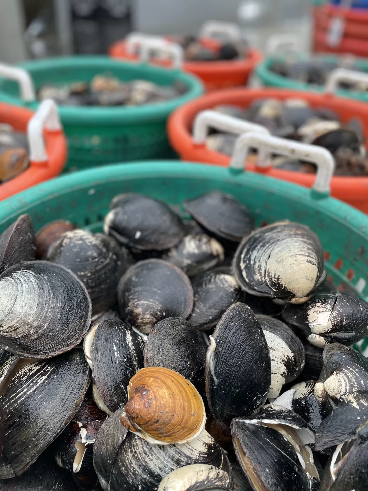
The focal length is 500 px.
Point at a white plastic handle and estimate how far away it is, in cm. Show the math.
Location: (286, 150)
Endpoints: (236, 142), (334, 168)
Span in pixels = √((334 - 236)² + (168 - 142)²) = 101 px
Real span ≈ 12.3 cm
Distance = focal length × real span / span in pixels = 500 × 12.3 / 101 = 60.9 cm
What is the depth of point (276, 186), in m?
0.65
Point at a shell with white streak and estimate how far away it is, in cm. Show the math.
Location: (113, 362)
Endpoints: (111, 414), (114, 318)
Span in pixels = √((114 - 111)² + (414 - 318)²) = 96 px
Real span ≈ 9.3 cm
Distance = focal length × real span / span in pixels = 500 × 9.3 / 96 = 48.4 cm
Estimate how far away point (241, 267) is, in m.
0.57
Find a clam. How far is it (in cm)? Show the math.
Location: (237, 364)
Endpoints: (234, 417), (241, 304)
Span in pixels = √((241 - 234)² + (417 - 304)²) = 113 px
Real span ≈ 10.6 cm
Distance = focal length × real span / span in pixels = 500 × 10.6 / 113 = 46.9 cm
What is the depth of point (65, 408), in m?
0.47
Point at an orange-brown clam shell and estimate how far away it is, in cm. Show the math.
Location: (163, 407)
Endpoints: (129, 384), (200, 430)
Span in pixels = √((200 - 129)² + (430 - 384)²) = 85 px
Real span ≈ 7.4 cm
Distance = focal length × real span / span in pixels = 500 × 7.4 / 85 = 43.5 cm
